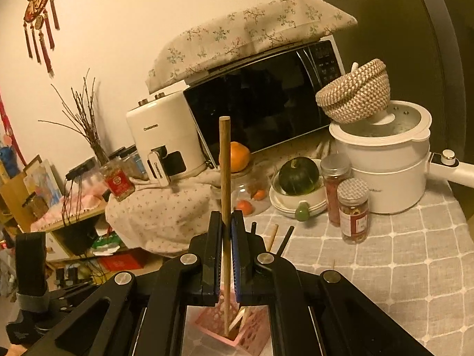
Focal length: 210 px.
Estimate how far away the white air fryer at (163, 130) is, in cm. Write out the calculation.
Real size ≈ 27.1 cm
Endpoints: (152, 100), (181, 178)
Apparent size = √((181 − 152)² + (178 − 100)²) = 83 px
Depth = focal length × real size / apparent size = 210 × 27.1 / 83 = 68.6 cm
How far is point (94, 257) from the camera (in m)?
0.903
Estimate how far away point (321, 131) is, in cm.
61.2
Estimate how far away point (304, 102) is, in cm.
54.0
